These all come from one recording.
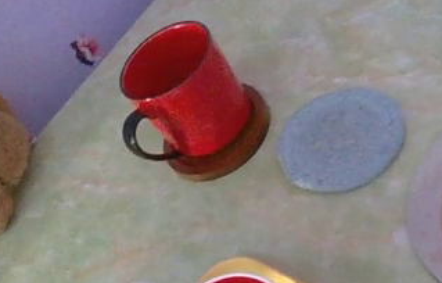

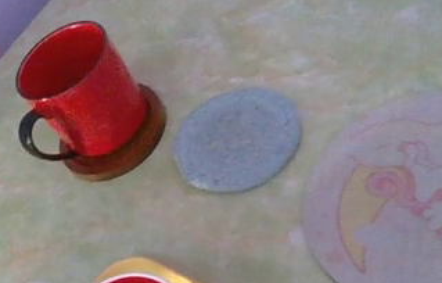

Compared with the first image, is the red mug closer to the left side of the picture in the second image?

Yes.

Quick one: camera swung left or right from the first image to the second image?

Right.

